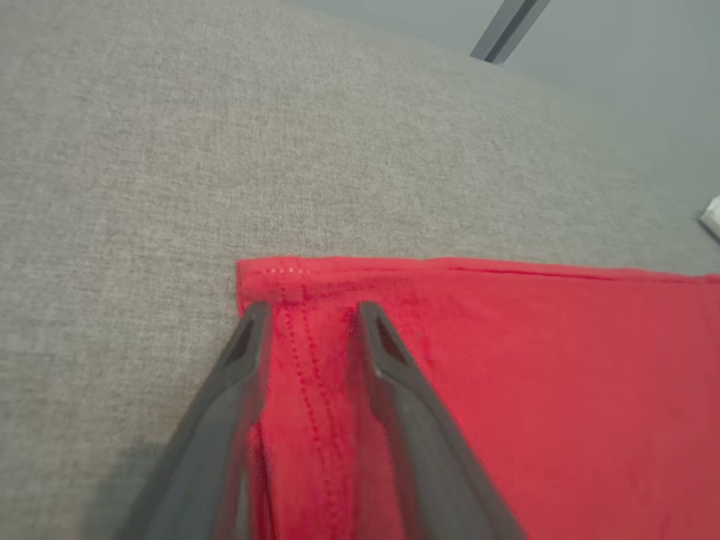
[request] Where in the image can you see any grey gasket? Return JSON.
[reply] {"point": null}
[request] Find the depth of the stitched hem located at (307, 329). (in cm) Return JSON.
[reply] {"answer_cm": 10.3}
[request] What's the depth of the surface at (445, 328) in this frame, in cm? Return JSON.
[reply] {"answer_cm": 11.9}
